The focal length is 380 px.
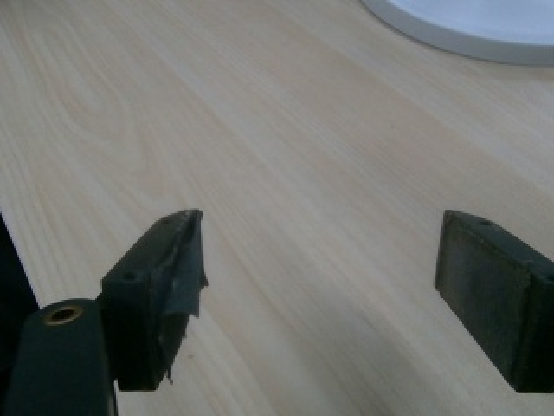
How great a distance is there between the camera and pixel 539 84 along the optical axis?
7.38 inches

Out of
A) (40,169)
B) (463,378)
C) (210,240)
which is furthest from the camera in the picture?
(40,169)

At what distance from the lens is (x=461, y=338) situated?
12.9cm

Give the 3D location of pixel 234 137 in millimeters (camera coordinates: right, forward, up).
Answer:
(-21, 187, 35)

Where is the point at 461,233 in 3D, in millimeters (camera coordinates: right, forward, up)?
(44, 88, -6)

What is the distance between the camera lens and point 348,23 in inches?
8.95

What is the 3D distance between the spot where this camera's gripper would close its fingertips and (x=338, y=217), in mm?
48

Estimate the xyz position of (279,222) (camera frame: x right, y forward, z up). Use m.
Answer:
(0.001, 0.159, -0.006)

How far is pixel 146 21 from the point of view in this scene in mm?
247

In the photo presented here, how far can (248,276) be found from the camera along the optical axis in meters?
0.148

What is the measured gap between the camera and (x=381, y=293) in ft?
0.458

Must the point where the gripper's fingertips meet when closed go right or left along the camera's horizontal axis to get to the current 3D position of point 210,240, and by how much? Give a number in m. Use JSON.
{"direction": "left", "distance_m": 0.039}

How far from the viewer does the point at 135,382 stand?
0.226ft

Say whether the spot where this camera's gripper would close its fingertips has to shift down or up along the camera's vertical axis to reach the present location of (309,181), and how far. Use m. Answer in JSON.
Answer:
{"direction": "up", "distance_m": 0.019}

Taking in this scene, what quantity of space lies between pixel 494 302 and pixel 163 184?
0.142 meters

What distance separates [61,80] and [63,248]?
0.116m

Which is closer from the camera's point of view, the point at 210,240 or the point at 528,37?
the point at 210,240

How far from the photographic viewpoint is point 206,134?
7.47 inches

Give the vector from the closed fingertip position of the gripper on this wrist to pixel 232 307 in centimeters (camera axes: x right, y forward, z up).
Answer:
(-2.8, 3.0, -3.1)

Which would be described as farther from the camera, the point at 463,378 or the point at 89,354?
the point at 463,378

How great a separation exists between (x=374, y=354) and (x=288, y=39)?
181 mm

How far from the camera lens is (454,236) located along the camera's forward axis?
0.301 feet

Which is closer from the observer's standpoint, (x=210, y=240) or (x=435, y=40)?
(x=210, y=240)

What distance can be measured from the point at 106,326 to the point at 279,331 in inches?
3.15

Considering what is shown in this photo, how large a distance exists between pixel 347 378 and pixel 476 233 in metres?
0.070

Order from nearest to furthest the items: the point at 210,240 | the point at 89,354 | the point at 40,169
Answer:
1. the point at 89,354
2. the point at 210,240
3. the point at 40,169

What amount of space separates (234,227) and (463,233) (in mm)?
95
